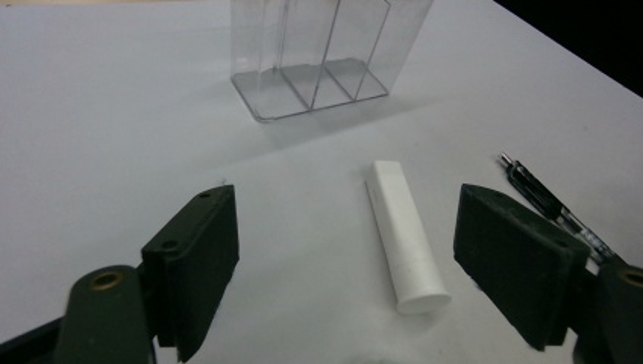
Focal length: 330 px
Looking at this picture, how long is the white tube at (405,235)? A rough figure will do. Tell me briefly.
Taking its longest dimension, the white tube at (405,235) measures about 9 cm.

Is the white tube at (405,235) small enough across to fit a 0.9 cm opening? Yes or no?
no

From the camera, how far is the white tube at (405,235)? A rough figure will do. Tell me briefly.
From the lens, the white tube at (405,235) is about 17 cm away.

